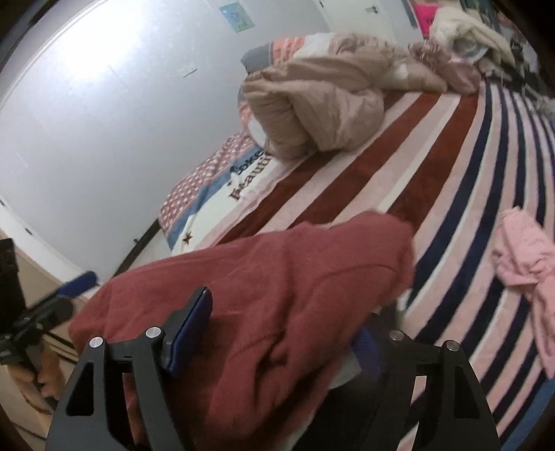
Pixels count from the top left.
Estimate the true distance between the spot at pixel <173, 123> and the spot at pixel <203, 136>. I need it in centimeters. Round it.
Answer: 35 centimeters
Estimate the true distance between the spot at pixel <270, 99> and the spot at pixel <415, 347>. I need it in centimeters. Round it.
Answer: 45 centimeters
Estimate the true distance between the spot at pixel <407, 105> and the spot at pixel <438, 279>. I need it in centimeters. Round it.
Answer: 59 centimeters
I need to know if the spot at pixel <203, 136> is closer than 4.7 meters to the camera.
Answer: yes
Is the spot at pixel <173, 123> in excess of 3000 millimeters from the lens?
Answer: no
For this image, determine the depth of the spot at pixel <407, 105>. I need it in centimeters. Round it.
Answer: 50 centimeters
